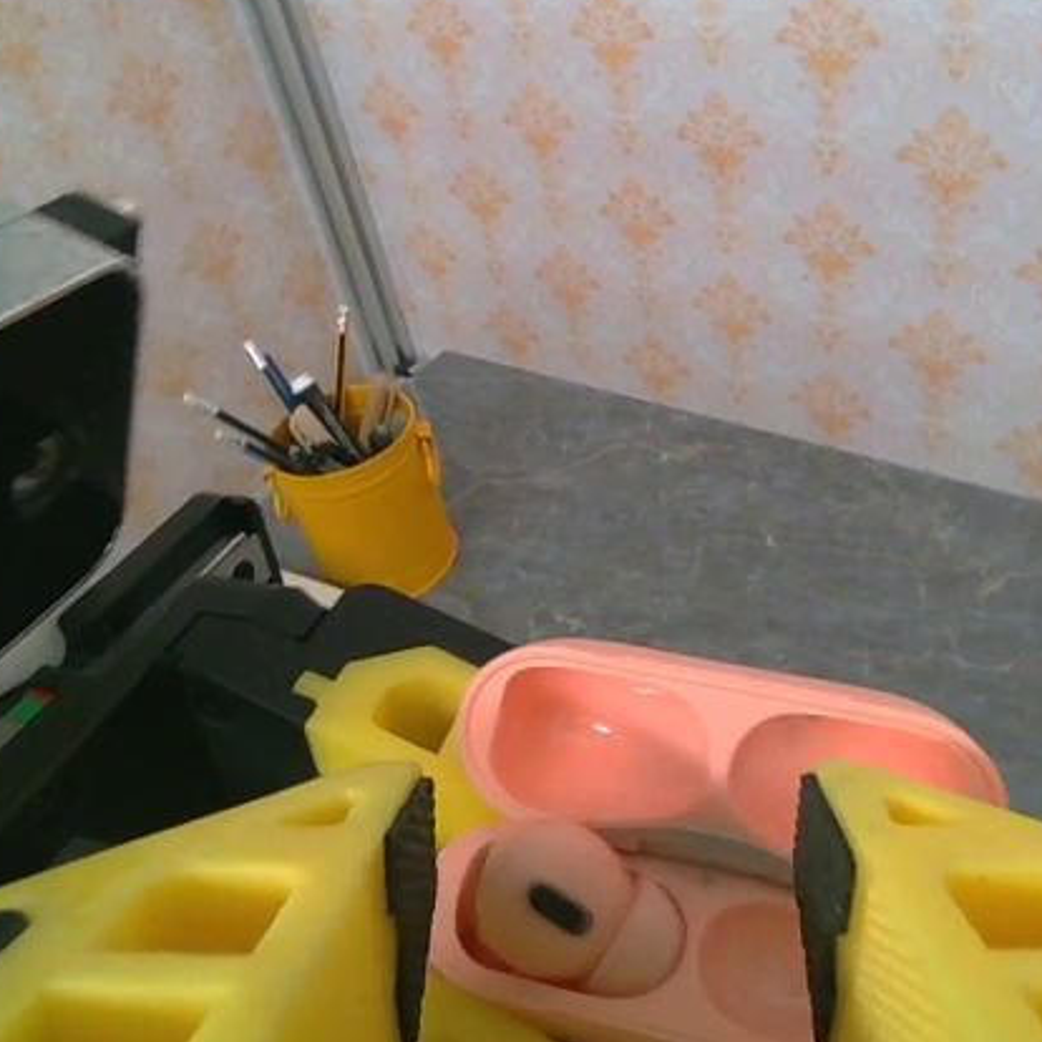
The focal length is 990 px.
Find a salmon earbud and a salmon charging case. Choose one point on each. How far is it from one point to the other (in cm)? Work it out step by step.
Salmon earbud: at (565, 912), depth ≈ 10.4 cm
Salmon charging case: at (675, 753), depth ≈ 11.3 cm
Difference in the image plane ≈ 1.9 cm
Depth difference = 11.3 - 10.4 = 0.9 cm
Distance = √(difference in the image plane² + depth difference²) = √(1.9² + 0.9²) = 2.1 cm
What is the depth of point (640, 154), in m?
0.650
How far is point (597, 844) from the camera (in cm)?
10.8
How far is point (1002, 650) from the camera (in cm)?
54.6
